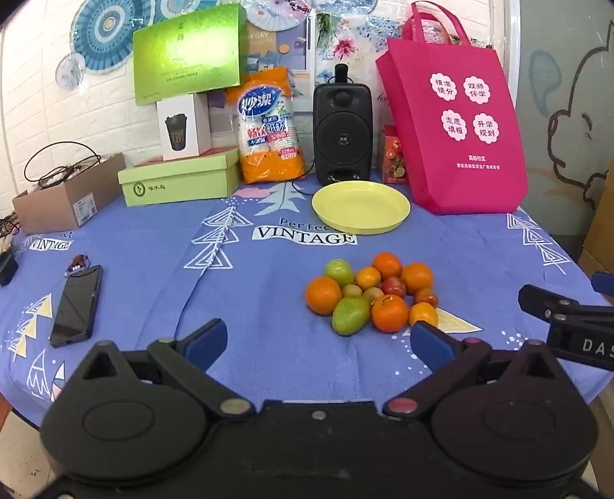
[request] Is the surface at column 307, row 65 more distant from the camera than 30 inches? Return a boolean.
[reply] false
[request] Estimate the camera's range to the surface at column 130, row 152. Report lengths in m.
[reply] 0.663 meters
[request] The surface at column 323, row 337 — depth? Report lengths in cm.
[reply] 29.4 centimeters
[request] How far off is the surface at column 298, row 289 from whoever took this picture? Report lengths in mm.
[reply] 357 millimeters
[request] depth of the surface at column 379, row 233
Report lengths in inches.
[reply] 18.4 inches
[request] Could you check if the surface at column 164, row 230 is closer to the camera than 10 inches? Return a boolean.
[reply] false
